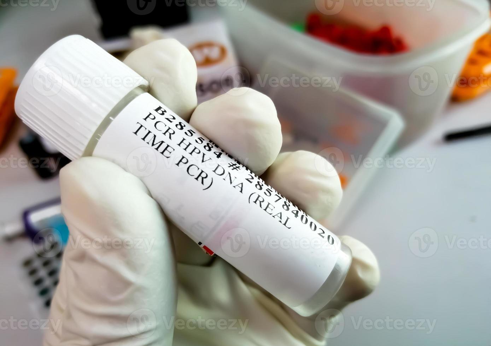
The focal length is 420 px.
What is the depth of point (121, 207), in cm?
9.6
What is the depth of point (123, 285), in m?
0.099
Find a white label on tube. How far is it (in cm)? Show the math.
Location: (220, 201)
Edge pixels: (116, 117), (322, 281)
Size in pixels = sqrt((322 - 116)^2 + (281 - 117)^2) = 263 px
Actual size: about 6.0 cm
Distance = focal length * actual size / size in pixels = 420 * 6.0 / 263 = 9.6 cm
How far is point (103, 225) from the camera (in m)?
0.096
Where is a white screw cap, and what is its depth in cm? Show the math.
Location: (73, 93)
Edge pixels: (33, 129), (112, 56)
Size in pixels = sqrt((112 - 33)^2 + (129 - 56)^2) = 108 px
Actual size: about 2.5 cm
Distance = focal length * actual size / size in pixels = 420 * 2.5 / 108 = 9.7 cm
